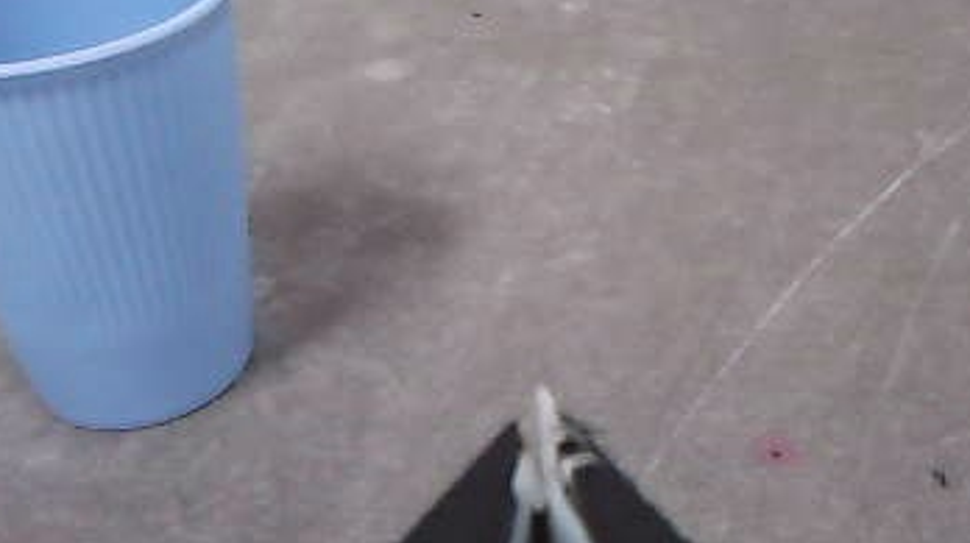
Input: If a cursor moved straight across the picture from right to left, would it pass the pale curved scratch before the cup?
Output: yes
Input: Listing the pale curved scratch and the cup by position from left to right, someone accidentally reversed the order. Which ended up last, the cup or the pale curved scratch?
Output: the cup
